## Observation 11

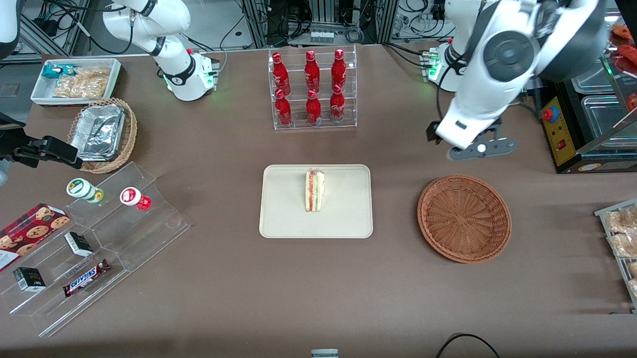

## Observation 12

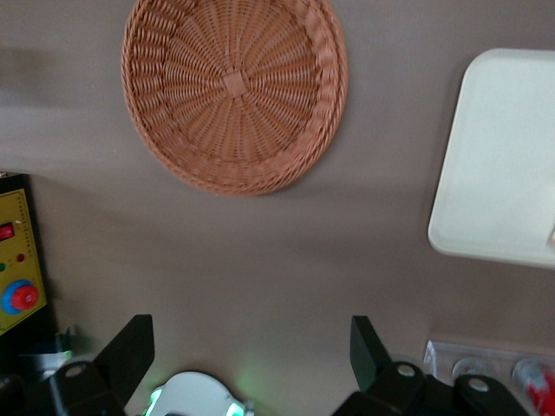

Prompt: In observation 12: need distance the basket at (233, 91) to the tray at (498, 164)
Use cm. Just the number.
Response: 36.7

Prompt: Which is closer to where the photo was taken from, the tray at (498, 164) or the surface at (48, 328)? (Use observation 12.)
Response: tray at (498, 164)

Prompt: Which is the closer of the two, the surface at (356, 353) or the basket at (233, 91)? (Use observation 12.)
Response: surface at (356, 353)

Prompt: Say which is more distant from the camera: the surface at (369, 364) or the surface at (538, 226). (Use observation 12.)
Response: surface at (538, 226)

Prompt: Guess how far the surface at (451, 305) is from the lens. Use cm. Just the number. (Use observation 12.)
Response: 51.5

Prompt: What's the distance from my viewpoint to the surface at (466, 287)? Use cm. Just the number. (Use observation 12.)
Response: 50.1

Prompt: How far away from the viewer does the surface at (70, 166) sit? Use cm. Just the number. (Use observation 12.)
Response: 55.6

